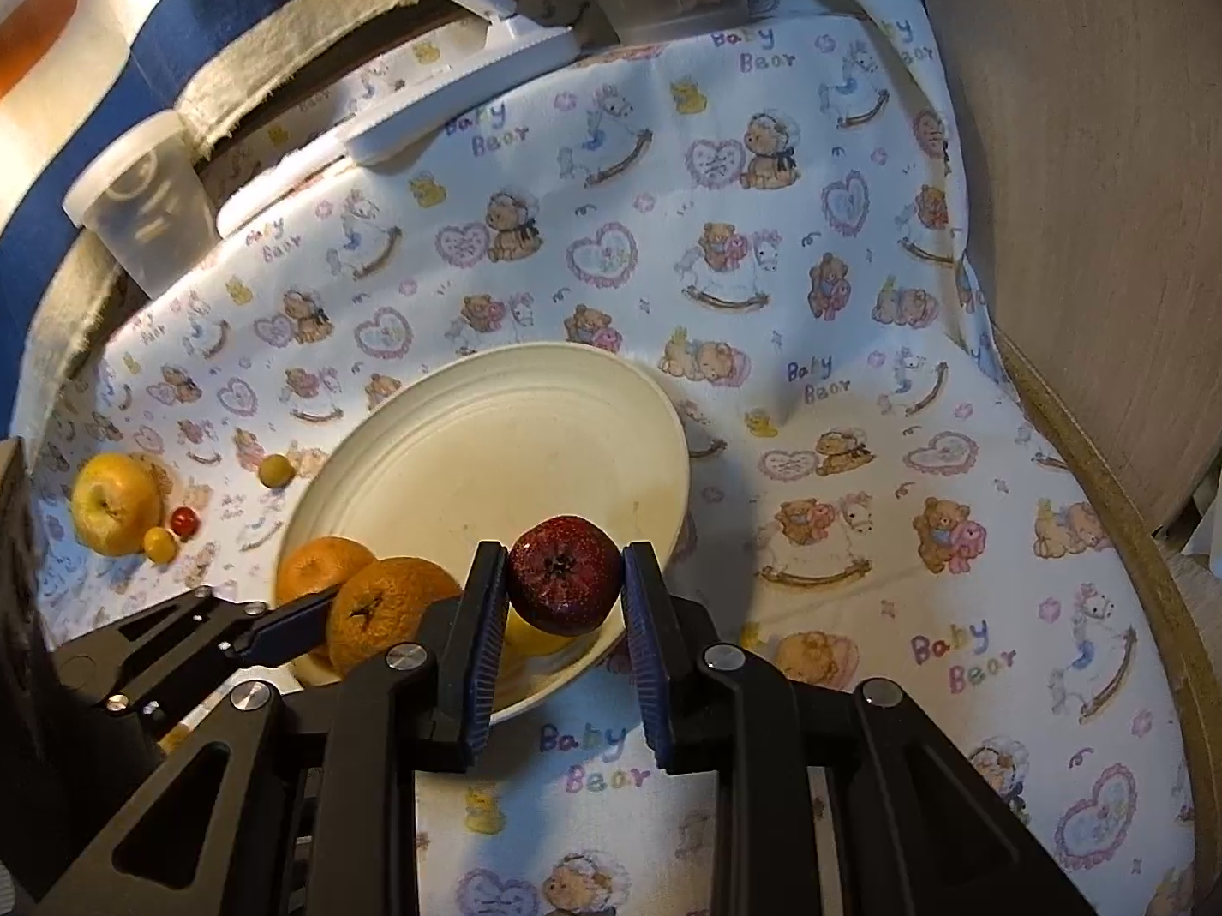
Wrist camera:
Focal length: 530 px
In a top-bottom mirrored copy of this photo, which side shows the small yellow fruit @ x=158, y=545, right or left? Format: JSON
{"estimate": "left"}
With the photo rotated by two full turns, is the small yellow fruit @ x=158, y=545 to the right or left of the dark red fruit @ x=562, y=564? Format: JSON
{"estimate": "left"}
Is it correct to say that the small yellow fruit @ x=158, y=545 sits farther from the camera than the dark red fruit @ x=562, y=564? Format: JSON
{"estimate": "yes"}
